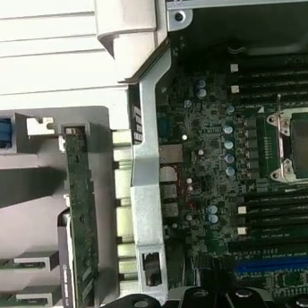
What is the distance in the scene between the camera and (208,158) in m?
0.35

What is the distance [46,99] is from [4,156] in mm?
73

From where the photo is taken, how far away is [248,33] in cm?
27.9

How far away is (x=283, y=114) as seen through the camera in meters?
0.34

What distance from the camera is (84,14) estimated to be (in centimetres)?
38.6

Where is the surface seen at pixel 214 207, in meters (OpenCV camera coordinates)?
(0.059, 0.052, 0.339)

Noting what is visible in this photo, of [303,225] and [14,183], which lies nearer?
[14,183]

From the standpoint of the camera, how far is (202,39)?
28.4 cm

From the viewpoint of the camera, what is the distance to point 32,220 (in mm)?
380

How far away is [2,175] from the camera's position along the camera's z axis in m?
0.28

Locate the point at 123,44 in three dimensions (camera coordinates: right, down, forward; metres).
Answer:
(-0.017, -0.064, 0.211)

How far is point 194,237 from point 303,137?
148mm

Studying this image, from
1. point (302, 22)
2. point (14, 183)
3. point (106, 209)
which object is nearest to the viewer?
point (302, 22)

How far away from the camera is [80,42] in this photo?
1.264ft

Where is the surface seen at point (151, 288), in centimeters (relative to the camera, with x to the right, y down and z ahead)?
(-0.2, 7.8, 20.5)

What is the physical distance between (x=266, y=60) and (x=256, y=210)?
5.91 inches

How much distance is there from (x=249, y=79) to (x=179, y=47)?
0.281ft

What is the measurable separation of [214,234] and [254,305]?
258 mm

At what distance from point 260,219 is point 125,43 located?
8.72 inches

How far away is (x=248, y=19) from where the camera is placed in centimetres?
22.9

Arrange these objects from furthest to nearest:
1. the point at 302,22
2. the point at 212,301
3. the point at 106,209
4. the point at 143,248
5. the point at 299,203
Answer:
the point at 106,209
the point at 299,203
the point at 302,22
the point at 143,248
the point at 212,301

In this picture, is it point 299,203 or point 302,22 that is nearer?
point 302,22

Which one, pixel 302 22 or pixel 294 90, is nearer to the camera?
pixel 302 22
